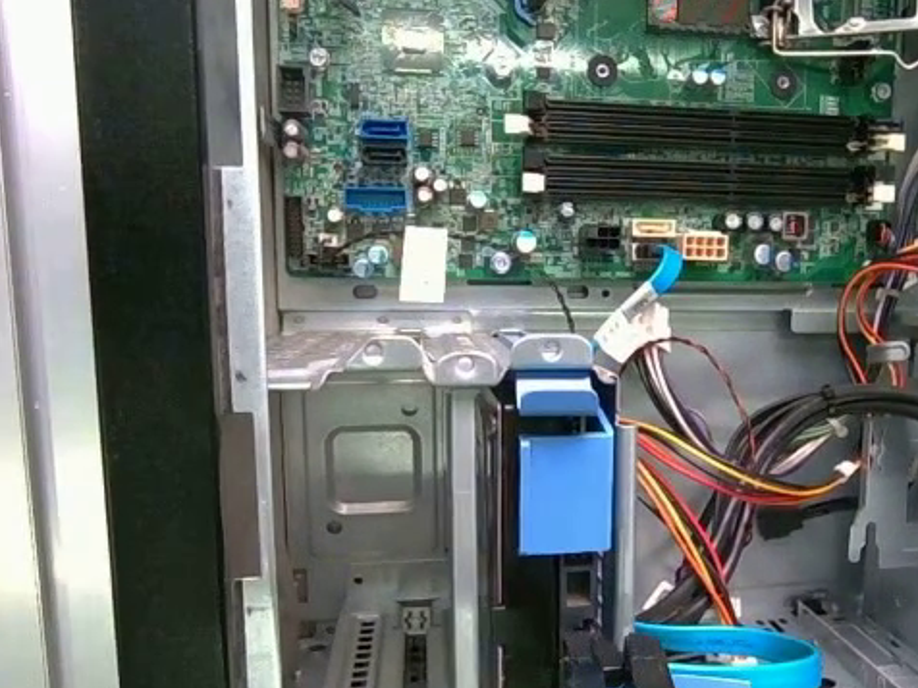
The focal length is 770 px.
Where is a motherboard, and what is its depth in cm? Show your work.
Position in the image: (542, 81)
Edges: (274, 92), (891, 92)
Size in pixels = 891 - 274 = 617 px
Real size ≈ 24.2 cm
Depth = focal length * real size / size in pixels = 770 * 24.2 / 617 = 30.2 cm
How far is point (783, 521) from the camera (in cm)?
34.4
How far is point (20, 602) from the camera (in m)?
0.29
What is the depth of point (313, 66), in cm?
27.1
